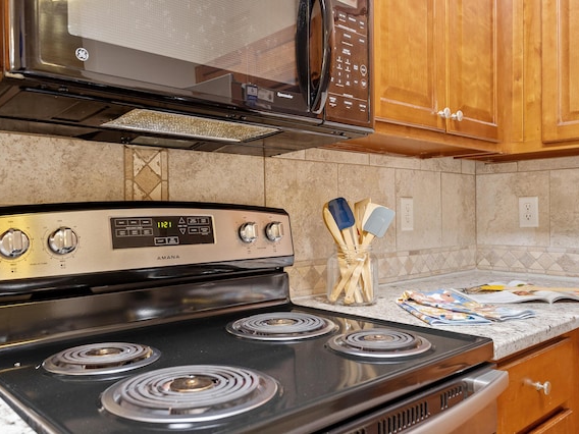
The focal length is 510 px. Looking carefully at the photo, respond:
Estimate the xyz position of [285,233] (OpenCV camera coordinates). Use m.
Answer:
(-0.01, 0.04, 1.28)

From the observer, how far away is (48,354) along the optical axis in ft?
2.85

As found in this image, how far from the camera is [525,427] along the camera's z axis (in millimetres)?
1125

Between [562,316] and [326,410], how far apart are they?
2.74ft

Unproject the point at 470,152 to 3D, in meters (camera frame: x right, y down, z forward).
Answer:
(0.60, -0.21, 1.71)

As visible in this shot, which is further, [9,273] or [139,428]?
[9,273]

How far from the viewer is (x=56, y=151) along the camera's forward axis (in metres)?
1.02

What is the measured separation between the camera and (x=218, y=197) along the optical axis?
1270 millimetres

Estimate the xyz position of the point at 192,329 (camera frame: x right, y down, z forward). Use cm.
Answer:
(-20, 23, 106)

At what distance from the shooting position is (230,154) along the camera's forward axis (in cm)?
130

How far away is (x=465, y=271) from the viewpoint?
6.79 ft

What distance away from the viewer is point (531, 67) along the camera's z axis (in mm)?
1662

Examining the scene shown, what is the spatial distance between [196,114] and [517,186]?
5.05 feet

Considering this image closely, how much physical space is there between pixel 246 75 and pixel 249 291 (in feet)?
1.73

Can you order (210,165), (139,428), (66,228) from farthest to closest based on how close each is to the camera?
1. (210,165)
2. (66,228)
3. (139,428)

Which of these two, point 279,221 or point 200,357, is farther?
point 279,221

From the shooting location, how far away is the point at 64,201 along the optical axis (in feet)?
3.36

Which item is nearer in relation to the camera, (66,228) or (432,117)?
(66,228)

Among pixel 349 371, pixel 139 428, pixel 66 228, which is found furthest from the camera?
pixel 66 228

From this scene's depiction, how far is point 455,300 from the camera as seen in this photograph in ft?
4.44

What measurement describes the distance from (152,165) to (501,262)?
1489mm

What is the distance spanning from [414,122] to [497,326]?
560 millimetres

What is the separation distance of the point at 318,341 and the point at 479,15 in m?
1.19
